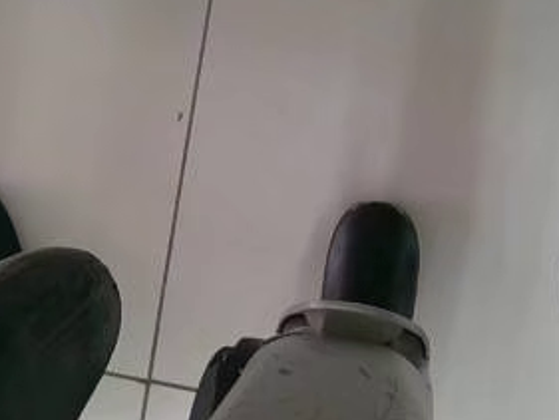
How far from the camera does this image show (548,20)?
0.616 meters

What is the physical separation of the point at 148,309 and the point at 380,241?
0.204 m

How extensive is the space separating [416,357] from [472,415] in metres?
0.349

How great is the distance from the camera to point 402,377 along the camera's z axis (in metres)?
0.246

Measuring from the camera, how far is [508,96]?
24.55 inches

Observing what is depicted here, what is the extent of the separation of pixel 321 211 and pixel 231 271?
0.293ft

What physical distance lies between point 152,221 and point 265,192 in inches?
3.89

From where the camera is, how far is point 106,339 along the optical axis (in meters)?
0.100

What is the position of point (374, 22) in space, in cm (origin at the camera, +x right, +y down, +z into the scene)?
(7.5, -14.8, 63.3)

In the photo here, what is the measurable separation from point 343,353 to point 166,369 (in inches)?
17.79

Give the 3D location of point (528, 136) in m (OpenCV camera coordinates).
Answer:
(0.193, -0.057, 0.624)

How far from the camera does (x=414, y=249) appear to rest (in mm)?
635

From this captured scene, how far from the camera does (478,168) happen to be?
63.1cm

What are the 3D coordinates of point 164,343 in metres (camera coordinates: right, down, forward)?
(-0.097, 0.112, 0.680)

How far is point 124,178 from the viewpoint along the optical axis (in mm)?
673

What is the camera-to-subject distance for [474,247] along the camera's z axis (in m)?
0.636

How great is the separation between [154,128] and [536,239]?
319mm

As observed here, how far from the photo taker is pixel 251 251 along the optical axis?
663 mm
